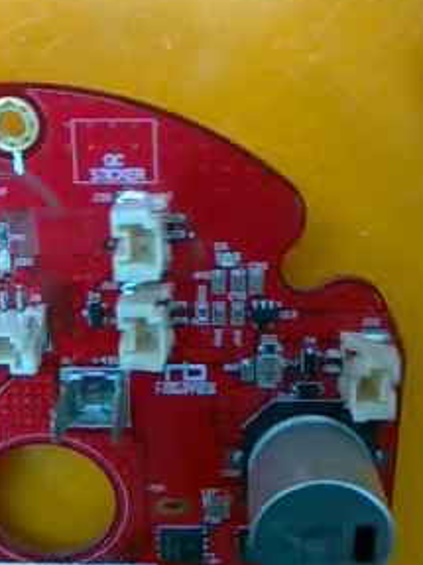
**Question:** Need depth of the round red circuit board at (52, 420) from the camera. (Unit: centimetres) Number only.
**Answer:** 9.6

**Question:** how far away is point (20, 392) from the camera in this shot
(Unit: centimetres) Number only.
**Answer:** 9.5

**Question:** distance the round red circuit board at (52, 420) and point (20, 392)
(Unit: centimetres) Number only.
**Answer:** 0.5

**Question:** How far away from the viewer does point (134, 380) sit? (Unit: centimetres) Number only.
**Answer:** 9.5

